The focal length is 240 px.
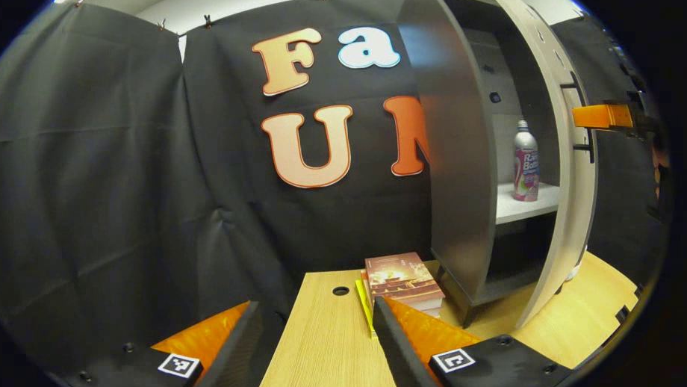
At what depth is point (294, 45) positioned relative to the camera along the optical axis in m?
0.755

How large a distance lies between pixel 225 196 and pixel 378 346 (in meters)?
0.734

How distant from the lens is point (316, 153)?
2.698 ft

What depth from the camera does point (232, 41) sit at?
736 mm

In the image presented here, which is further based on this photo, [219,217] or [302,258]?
[302,258]

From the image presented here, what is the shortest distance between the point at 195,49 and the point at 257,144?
591 mm

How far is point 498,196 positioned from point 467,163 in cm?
17.0

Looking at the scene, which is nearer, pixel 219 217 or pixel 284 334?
pixel 284 334

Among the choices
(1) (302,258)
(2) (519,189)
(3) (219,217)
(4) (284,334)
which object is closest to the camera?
(2) (519,189)

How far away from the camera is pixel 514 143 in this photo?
41.9 cm

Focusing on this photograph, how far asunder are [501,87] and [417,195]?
534 mm

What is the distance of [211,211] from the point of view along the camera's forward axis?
75.3 centimetres

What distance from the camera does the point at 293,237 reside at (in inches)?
35.41

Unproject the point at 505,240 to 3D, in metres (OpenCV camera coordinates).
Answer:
(0.516, 0.164, 0.621)

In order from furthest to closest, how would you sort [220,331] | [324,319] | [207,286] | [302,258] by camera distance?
[302,258], [207,286], [324,319], [220,331]

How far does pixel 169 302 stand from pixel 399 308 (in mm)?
710

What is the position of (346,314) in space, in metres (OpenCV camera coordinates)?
(0.016, 0.383, 0.601)

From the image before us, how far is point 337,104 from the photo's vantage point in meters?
0.783

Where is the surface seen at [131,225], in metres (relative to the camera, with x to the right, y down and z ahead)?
(-0.549, 0.093, 0.442)

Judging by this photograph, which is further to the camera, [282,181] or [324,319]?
[282,181]

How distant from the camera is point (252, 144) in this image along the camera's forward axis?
83.7cm

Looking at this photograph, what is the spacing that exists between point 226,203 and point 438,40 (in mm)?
858

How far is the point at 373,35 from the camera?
0.737 meters
